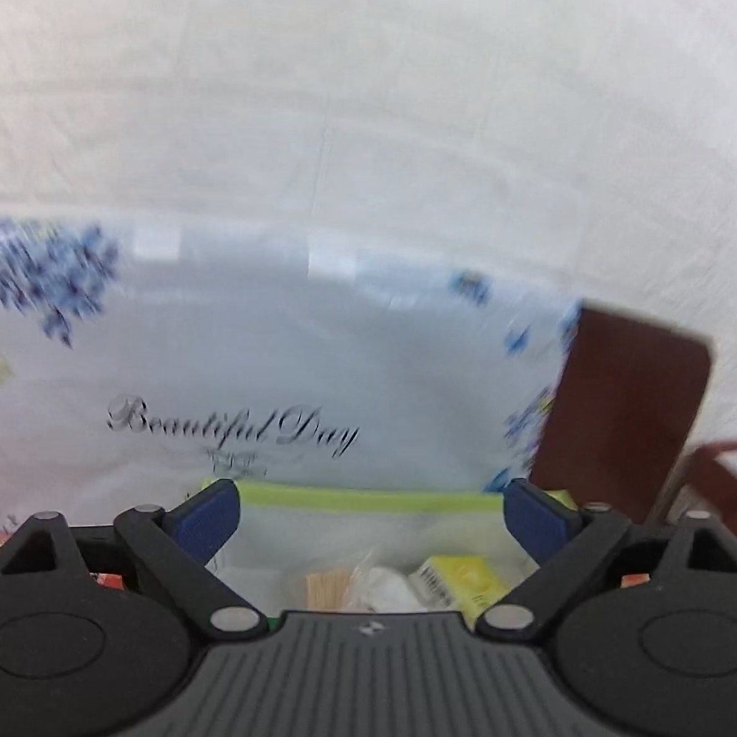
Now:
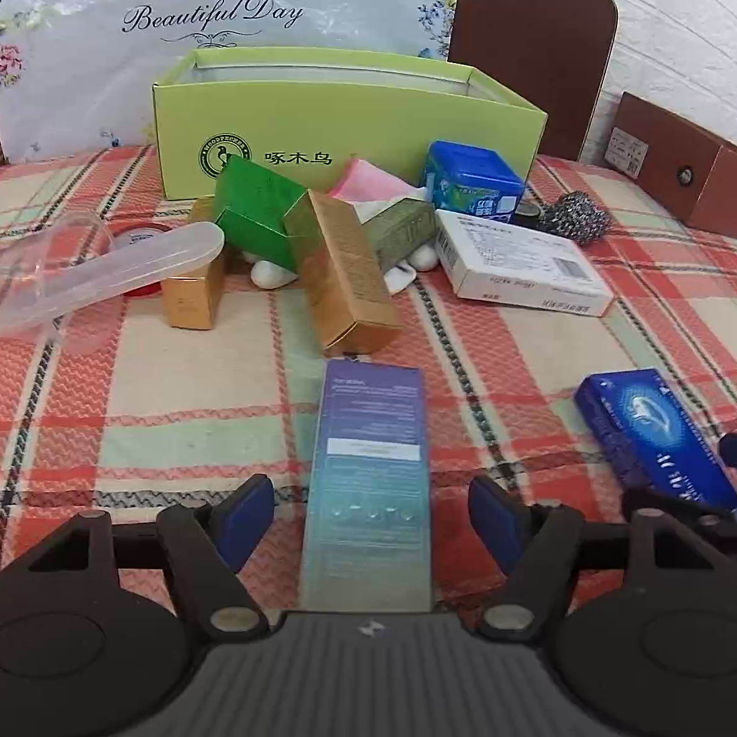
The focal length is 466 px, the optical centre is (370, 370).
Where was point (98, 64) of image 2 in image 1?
[81, 459]
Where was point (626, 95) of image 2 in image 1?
[698, 450]
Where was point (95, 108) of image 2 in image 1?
[83, 507]
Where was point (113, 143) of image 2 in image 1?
hidden
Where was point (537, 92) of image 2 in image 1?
[616, 484]
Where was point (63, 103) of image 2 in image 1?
[41, 489]
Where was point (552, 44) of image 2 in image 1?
[643, 426]
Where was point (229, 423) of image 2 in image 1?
out of view
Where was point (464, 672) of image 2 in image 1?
on the gripper
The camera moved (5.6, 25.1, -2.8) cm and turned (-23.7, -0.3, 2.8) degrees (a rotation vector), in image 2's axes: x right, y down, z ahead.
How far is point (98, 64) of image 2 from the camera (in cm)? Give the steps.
In image 1: (81, 459)
Lens distortion: too large to triangulate
Depth by eye ≈ 32.0 cm
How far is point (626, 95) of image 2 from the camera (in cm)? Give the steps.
In image 1: (698, 450)
Lens distortion: too large to triangulate
Depth by eye ≈ 46.0 cm
